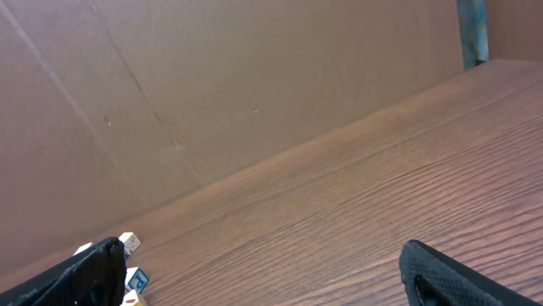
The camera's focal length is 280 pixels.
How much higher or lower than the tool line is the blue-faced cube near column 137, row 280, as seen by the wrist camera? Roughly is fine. Down: 11 inches
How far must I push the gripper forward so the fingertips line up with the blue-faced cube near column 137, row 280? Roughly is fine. 8 inches
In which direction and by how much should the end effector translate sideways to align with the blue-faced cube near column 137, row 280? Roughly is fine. Left: 8 inches
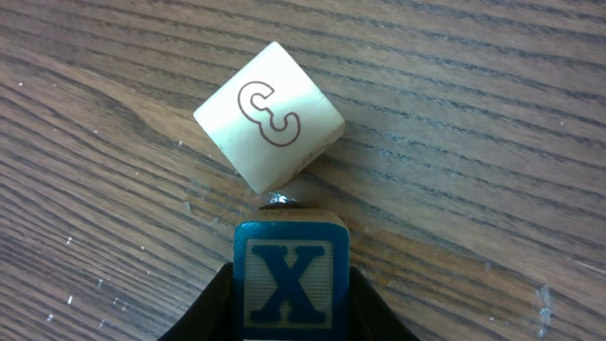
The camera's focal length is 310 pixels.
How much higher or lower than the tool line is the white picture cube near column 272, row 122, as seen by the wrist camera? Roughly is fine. Up: 2 inches
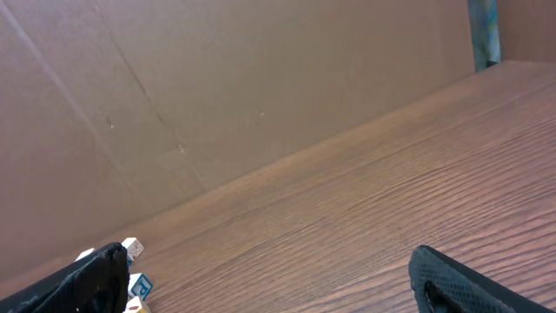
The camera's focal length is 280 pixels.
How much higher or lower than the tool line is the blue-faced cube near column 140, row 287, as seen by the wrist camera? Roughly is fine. Down: 11 inches
